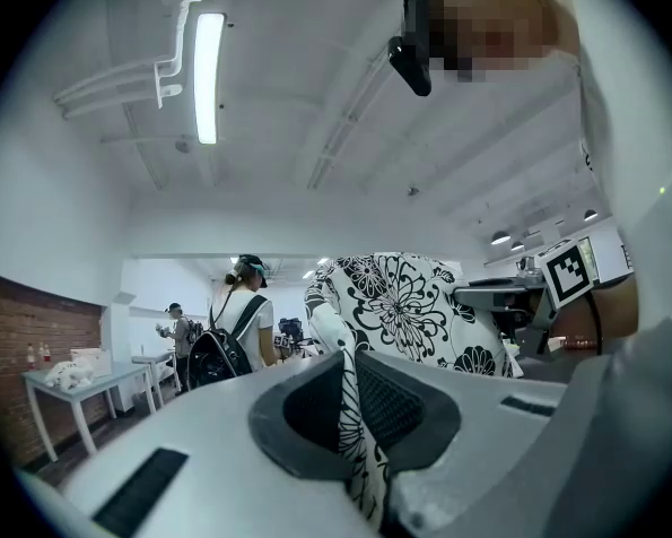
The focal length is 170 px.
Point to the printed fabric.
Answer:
(402, 307)

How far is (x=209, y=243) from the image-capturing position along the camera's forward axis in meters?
2.056

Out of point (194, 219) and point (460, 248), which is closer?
point (194, 219)

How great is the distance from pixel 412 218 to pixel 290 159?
3.139 metres

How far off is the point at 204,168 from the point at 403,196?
381.9cm

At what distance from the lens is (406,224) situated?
3.826 meters

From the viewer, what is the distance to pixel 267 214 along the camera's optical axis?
8.233 feet

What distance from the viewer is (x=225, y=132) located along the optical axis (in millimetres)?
1611

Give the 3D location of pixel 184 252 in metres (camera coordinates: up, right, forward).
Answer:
(0.220, -2.045, 1.885)

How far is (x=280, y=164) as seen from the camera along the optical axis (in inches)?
93.63

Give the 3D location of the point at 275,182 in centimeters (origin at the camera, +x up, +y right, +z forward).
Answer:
(148.0, -105.4, 267.1)

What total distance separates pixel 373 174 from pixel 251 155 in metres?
2.156

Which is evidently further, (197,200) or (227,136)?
(197,200)

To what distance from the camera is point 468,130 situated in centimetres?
190.9

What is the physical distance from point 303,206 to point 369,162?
1416 millimetres

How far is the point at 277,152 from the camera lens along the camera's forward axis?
2.139 metres

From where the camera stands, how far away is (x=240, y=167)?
87.67 inches
